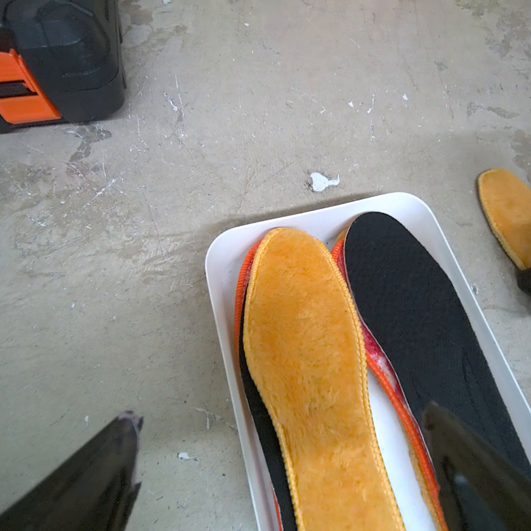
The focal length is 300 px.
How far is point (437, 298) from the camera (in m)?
0.224
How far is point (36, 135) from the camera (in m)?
0.270
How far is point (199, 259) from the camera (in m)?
0.248
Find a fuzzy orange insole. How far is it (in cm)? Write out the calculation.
Position in the image: (305, 347)
Endpoints: (261, 396), (366, 373)
Apparent size = √((366 − 261)² + (396 − 373)²) = 107 px
Actual size ≈ 6.9 cm
Depth = focal length × actual size ÷ apparent size = 300 × 6.9 ÷ 107 = 19.3 cm
